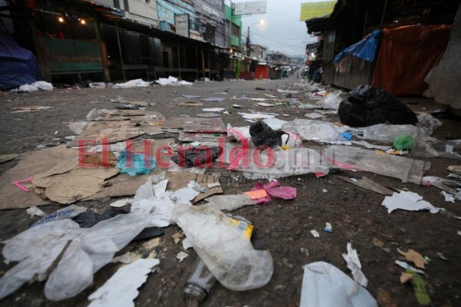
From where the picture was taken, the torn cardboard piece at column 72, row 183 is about 92.1 cm away.
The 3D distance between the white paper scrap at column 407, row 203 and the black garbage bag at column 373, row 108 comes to 107.0 cm.
